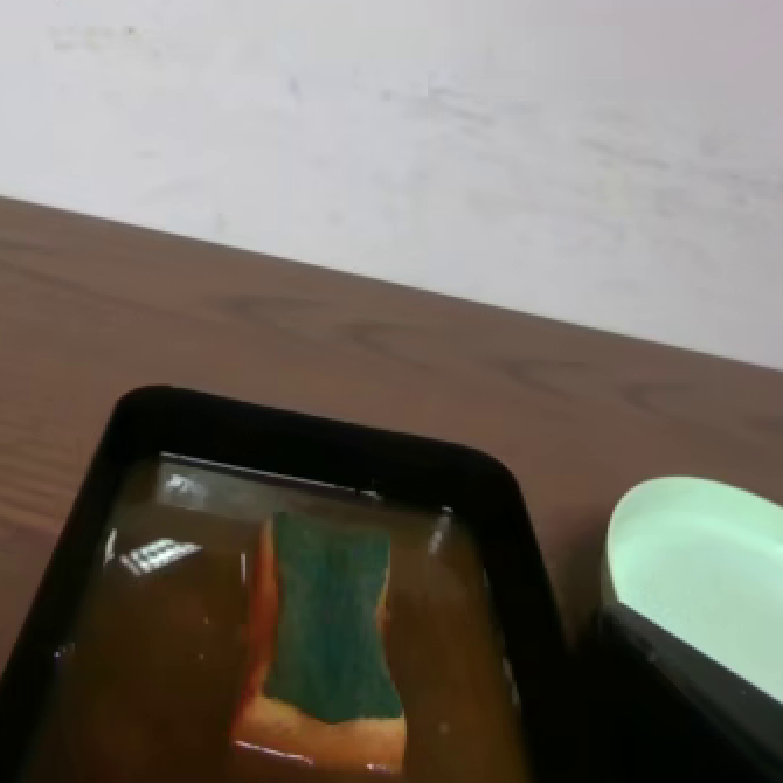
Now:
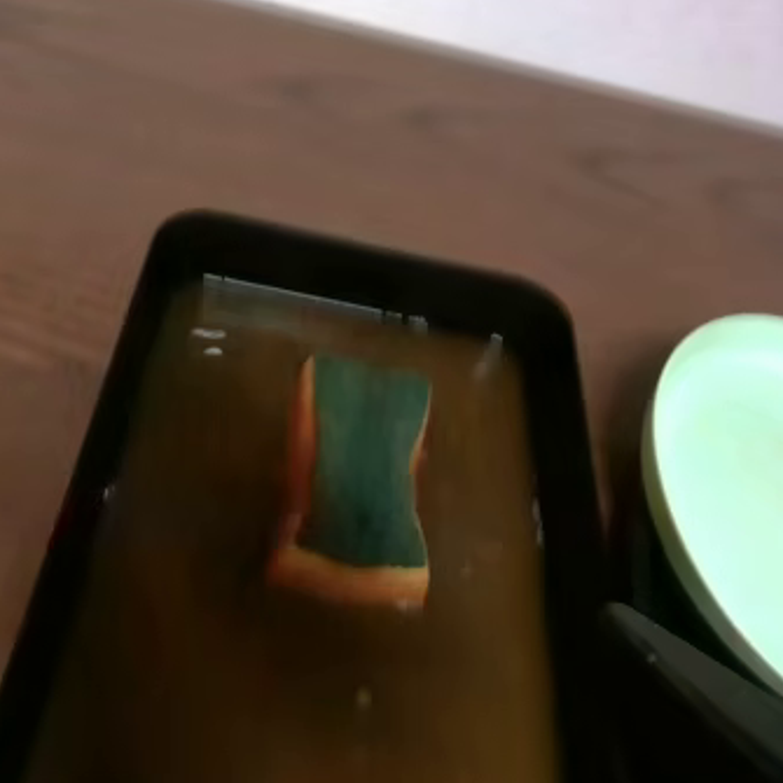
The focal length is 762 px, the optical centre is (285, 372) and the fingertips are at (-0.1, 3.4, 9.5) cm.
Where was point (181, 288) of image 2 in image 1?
[136, 465]
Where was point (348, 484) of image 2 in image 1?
[315, 635]
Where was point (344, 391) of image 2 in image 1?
[305, 543]
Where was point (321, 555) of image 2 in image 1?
[291, 705]
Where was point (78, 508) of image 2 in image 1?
[28, 664]
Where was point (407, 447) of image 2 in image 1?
[372, 599]
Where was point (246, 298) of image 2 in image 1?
[202, 474]
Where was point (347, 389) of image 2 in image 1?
[307, 541]
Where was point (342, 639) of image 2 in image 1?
out of view
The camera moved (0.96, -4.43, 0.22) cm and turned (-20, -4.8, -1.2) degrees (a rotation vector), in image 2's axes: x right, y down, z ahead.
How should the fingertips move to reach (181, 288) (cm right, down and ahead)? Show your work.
In image 1: (136, 465)
Lens distortion: small
Corrected for the turn = (136, 465) rotated by (20, 4.8, 1.2) degrees = (201, 193)
Parallax in y = 193 - 288 = -95 px
Pixels from centre = 193 - 372 = -179 px
Depth = (focal length · move down - pixels from centre · move ahead) / parallax = (762 · (-4.43) - (-179) · 0.22) / (-95) = (-3375.66 - (-39.38)) / (-95) = -3336.28 / (-95) = 35.1 cm
Right of the camera = (x - centre x) · depth / focal length = (181 - 285) · 35.1 / 762 = -4.8 cm
Down from the camera = (y - centre y) · depth / focal length = (288 - 372) · 35.1 / 762 = -3.9 cm
Offset = (right, down, depth) - fingertips = (-4.8, -3.9, 35.1) - (-0.1, 3.4, 9.5) = (-4.7, -7.3, 25.6) cm
Would closing now pinch that exact spot? no
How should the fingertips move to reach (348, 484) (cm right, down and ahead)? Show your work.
In image 1: (315, 635)
Lens distortion: small
Corrected for the turn = (315, 635) rotated by (20, 4.8, 1.2) degrees = (374, 361)
Parallax in y = 361 - 484 = -123 px
Pixels from centre = 361 - 372 = -11 px
Depth = (focal length · move down - pixels from centre · move ahead) / parallax = (762 · (-4.43) - (-11) · 0.22) / (-123) = (-3375.66 - (-2.42)) / (-123) = -3373.24 / (-123) = 27.4 cm
Right of the camera = (x - centre x) · depth / focal length = (348 - 285) · 27.4 / 762 = 2.3 cm
Down from the camera = (y - centre y) · depth / focal length = (484 - 372) · 27.4 / 762 = 4.0 cm
Offset = (right, down, depth) - fingertips = (2.3, 4.0, 27.4) - (-0.1, 3.4, 9.5) = (2.4, 0.6, 17.9) cm
Would closing now pinch that exact spot? no
